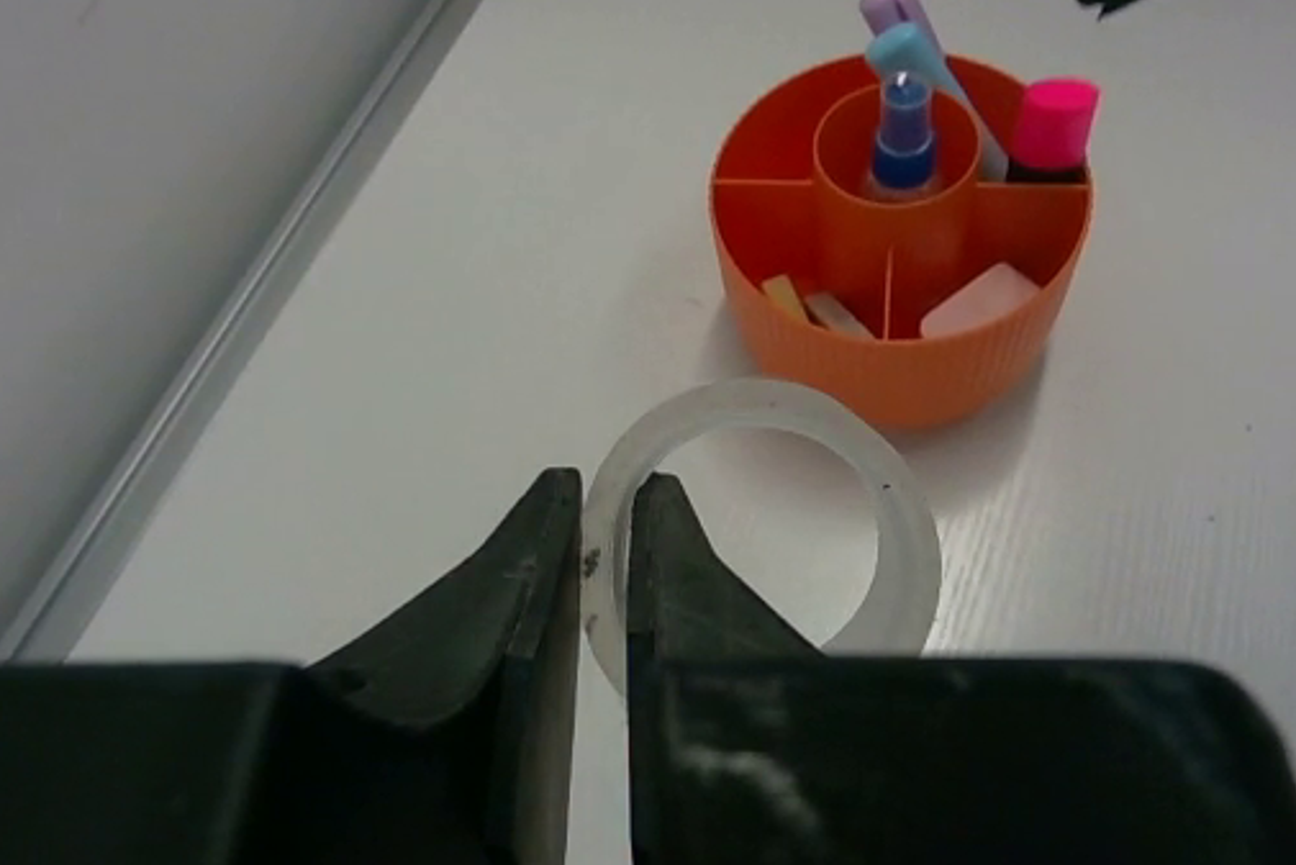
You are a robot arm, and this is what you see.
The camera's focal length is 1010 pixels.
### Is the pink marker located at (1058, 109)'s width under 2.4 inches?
Yes.

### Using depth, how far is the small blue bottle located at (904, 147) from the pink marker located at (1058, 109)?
5.8 centimeters.

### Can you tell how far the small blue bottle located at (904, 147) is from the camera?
34.9 centimeters.

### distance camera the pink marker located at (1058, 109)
35.4 centimeters.

